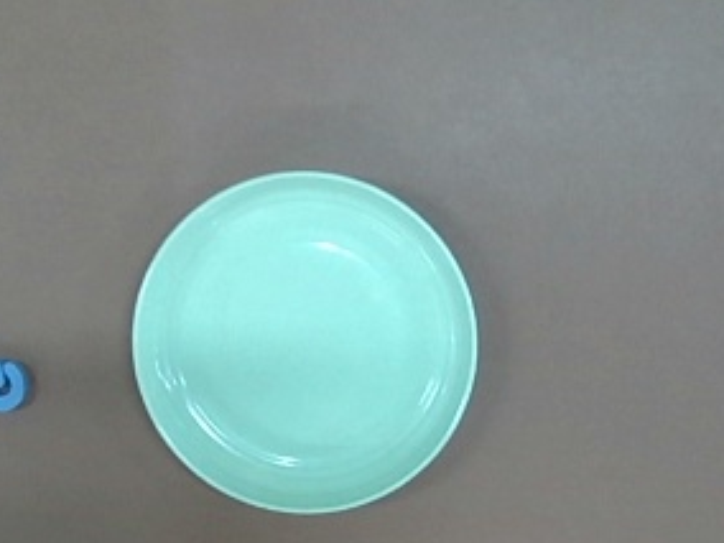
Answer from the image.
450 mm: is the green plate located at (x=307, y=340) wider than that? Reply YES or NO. NO
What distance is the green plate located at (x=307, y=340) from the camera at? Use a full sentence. Judging by eye, the green plate located at (x=307, y=340) is 587 mm from the camera.
